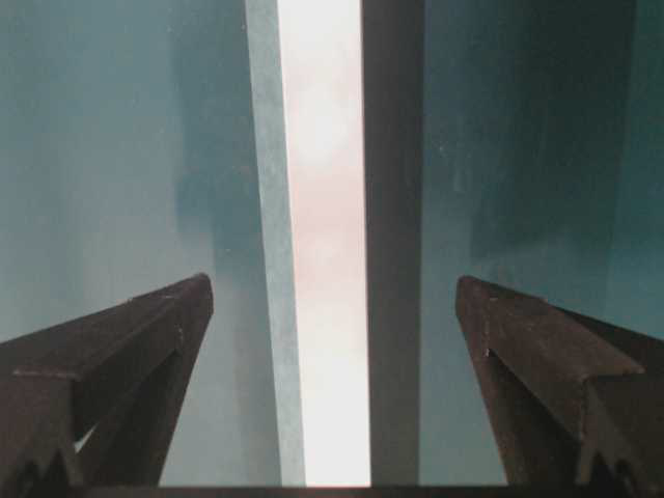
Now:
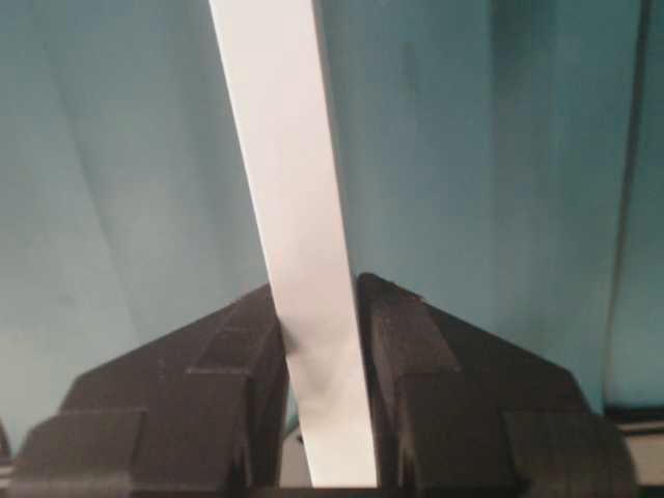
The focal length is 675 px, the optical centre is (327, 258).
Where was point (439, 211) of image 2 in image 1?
out of view
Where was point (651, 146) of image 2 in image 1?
out of view
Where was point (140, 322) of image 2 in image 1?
out of view
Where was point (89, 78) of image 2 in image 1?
out of view
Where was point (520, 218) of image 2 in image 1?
out of view
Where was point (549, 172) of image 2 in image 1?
out of view
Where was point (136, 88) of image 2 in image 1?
out of view
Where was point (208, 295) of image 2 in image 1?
out of view
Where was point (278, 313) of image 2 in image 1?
moved
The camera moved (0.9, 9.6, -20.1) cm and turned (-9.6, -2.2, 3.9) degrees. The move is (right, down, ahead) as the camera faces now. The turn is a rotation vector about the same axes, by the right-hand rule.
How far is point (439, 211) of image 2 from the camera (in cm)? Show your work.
In image 1: out of view, so can't triangulate
Depth ~ 42.1 cm
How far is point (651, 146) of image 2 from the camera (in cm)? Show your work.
In image 1: out of view, so can't triangulate
Depth ~ 39.1 cm
